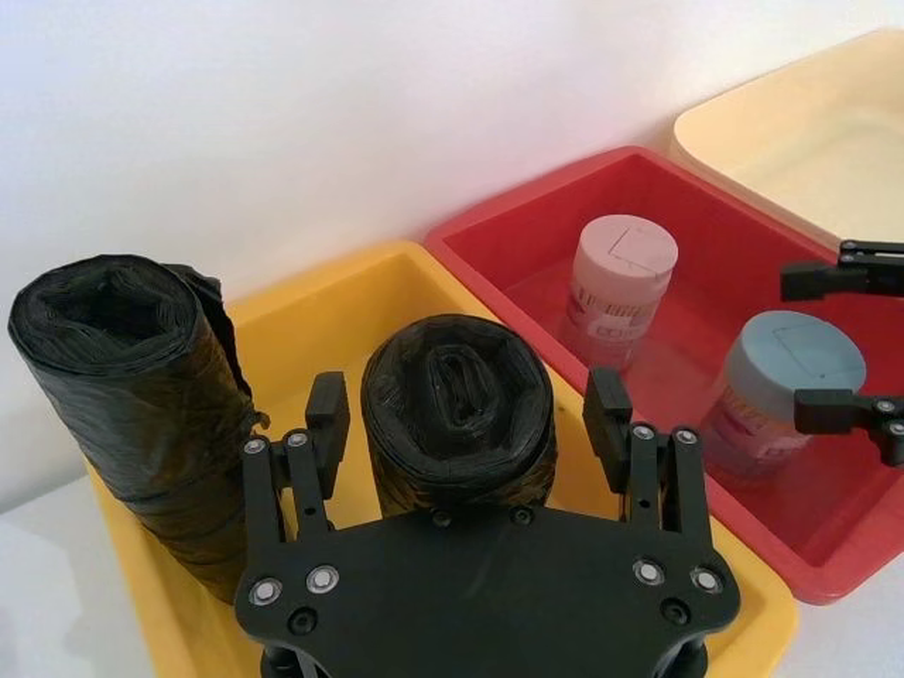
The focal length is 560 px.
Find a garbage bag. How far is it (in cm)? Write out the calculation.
Pixel: (455, 425)
Edges: (363, 419), (552, 405)
Size in pixels = √((552 - 363)² + (419 - 405)²) = 190 px
Actual size ≈ 4.8 cm
Distance = focal length × actual size / size in pixels = 560 × 4.8 / 190 = 14.1 cm
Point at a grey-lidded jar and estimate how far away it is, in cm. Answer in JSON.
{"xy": [780, 370], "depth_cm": 23.1}
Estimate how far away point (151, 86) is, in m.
0.194
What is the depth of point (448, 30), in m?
0.256
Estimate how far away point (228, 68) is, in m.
0.206
